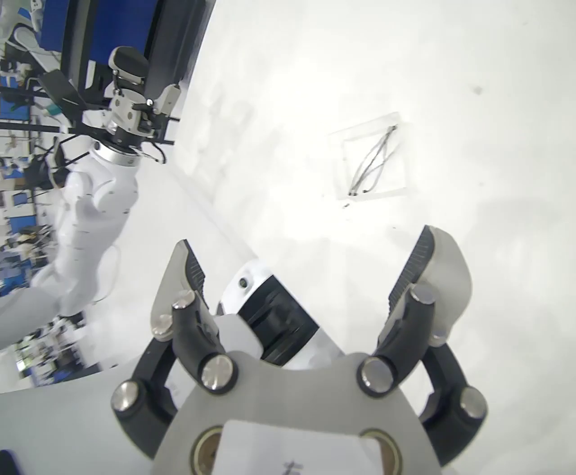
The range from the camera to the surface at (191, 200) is 1653 millimeters.
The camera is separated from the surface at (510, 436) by 249 millimeters.
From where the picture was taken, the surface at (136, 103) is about 322 millimeters away.
